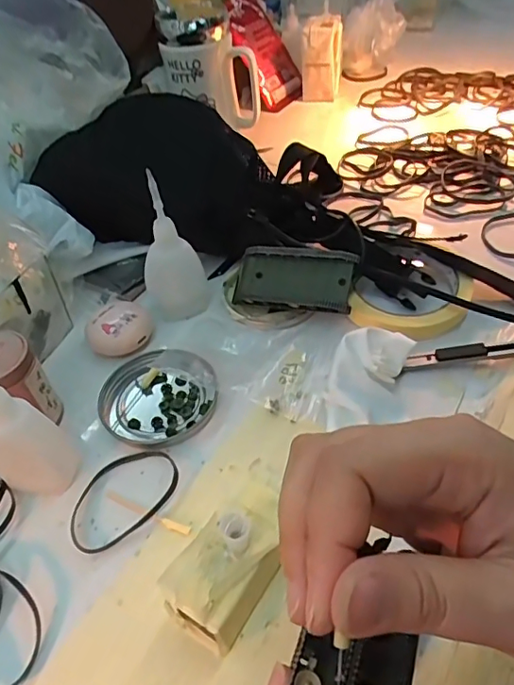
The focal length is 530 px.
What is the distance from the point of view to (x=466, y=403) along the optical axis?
344 mm

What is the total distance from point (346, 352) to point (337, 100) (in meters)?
0.486

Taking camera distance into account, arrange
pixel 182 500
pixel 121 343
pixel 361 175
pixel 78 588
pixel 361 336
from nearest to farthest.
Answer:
pixel 78 588 < pixel 182 500 < pixel 361 336 < pixel 121 343 < pixel 361 175

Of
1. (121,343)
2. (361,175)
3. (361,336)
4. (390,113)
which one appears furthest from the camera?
(390,113)

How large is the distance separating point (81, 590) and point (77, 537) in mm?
31

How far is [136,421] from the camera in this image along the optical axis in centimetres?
35.3

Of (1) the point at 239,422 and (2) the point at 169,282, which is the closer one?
(1) the point at 239,422

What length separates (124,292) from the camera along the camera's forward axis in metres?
0.446

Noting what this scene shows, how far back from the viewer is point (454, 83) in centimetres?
68.3

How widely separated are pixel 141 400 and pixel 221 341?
0.238 ft

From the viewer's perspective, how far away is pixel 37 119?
0.443 m

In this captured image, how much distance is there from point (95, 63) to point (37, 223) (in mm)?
200

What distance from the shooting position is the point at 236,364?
364 millimetres

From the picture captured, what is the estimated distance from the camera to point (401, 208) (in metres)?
0.502

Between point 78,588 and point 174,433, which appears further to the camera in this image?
point 174,433

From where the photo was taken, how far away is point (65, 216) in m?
0.426

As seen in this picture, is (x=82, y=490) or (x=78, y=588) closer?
(x=78, y=588)

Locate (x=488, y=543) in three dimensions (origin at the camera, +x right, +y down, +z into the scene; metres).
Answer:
(0.067, 0.059, 0.154)

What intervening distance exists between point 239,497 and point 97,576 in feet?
0.292

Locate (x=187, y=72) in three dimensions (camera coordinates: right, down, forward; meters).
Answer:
(-0.072, -0.280, 0.549)

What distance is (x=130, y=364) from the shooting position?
38.2 centimetres

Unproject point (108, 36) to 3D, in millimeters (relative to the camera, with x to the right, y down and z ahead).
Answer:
(-139, -287, 498)

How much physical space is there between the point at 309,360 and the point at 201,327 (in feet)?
0.304
